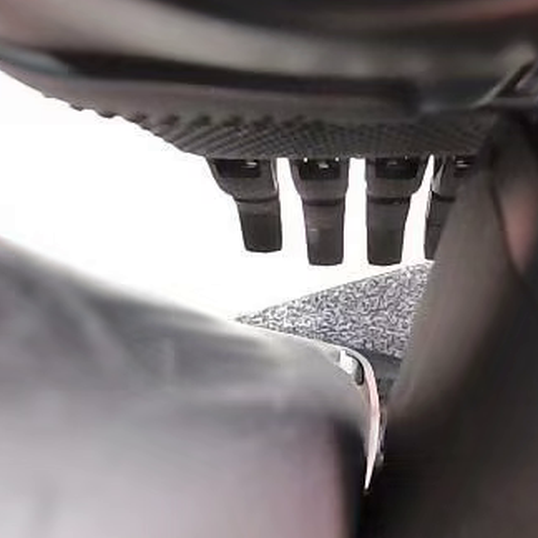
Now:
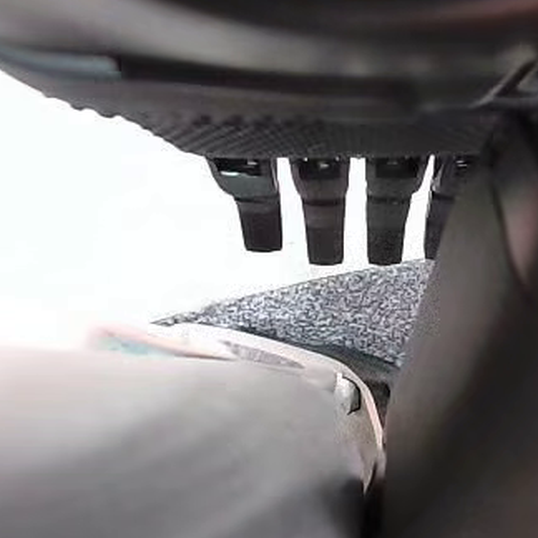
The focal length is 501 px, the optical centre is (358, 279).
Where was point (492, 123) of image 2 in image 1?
on the gripper
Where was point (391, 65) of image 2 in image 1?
on the gripper
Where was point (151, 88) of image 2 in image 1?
on the gripper
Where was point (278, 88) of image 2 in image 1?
on the gripper
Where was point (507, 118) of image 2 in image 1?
on the gripper
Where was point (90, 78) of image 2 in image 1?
on the gripper
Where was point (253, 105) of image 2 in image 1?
on the gripper
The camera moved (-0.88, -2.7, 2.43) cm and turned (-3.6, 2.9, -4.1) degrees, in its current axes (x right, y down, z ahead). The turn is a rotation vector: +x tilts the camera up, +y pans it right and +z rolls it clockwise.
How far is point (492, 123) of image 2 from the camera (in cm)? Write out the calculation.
Same point in image 1: it moves with the camera, so can't triangulate
Depth: about 6.8 cm
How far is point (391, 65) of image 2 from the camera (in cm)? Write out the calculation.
Same point in image 1: it moves with the camera, so can't triangulate
Depth: about 5.8 cm
